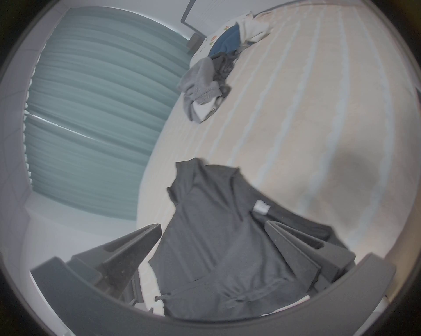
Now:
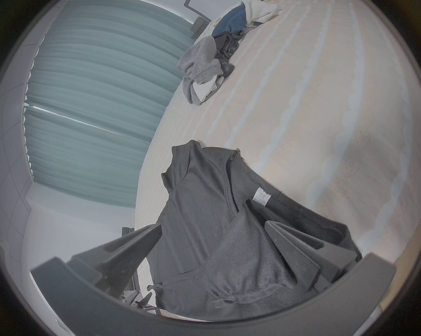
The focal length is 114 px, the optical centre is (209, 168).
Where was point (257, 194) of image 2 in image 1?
[258, 205]
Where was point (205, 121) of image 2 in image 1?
[206, 139]
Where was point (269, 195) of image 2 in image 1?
[268, 206]
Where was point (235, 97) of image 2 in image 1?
[233, 119]
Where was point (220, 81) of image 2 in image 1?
[219, 101]
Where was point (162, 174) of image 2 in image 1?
[167, 189]
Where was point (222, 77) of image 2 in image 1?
[220, 97]
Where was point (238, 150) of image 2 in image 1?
[239, 168]
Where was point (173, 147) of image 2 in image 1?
[176, 163]
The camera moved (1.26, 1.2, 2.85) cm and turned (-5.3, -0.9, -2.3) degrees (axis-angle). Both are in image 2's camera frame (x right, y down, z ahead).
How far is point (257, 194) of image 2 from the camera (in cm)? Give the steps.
Same point in image 1: (258, 205)
Lens distortion: small
With the camera's turn undone = (258, 205) rotated by (5.3, 0.9, 2.3) degrees = (258, 196)
Shift in y = 196 - 194 = 2 px, too small to triangulate
Depth ~ 13.5 cm
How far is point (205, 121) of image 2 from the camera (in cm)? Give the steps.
Same point in image 1: (206, 139)
Lens distortion: small
With the camera's turn undone = (206, 139) rotated by (5.3, 0.9, 2.3) degrees = (209, 127)
Shift in y = 127 - 121 = 6 px, too small to triangulate
Depth ~ 29.3 cm
